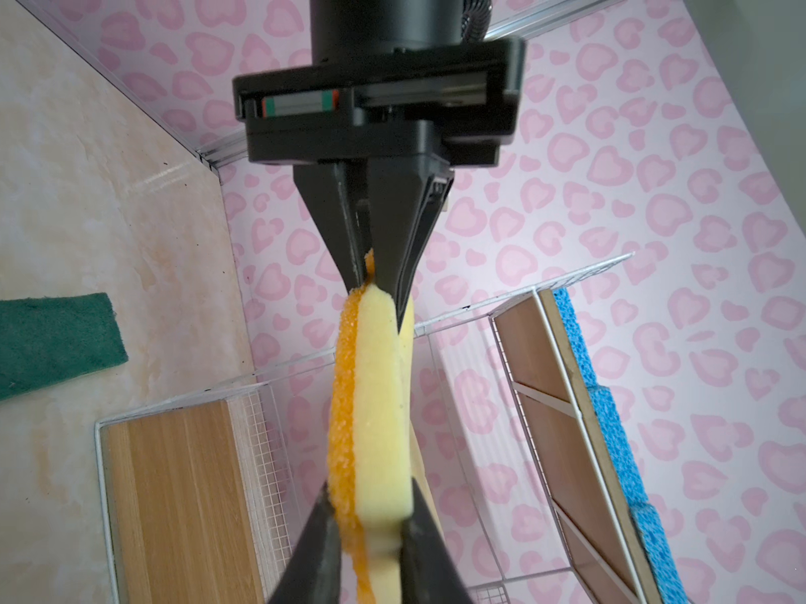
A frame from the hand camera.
How far away from the viewer does the green sponge sit (cm)? approximately 26.0 cm
Operator question: is the green sponge to the gripper's left in this view? yes
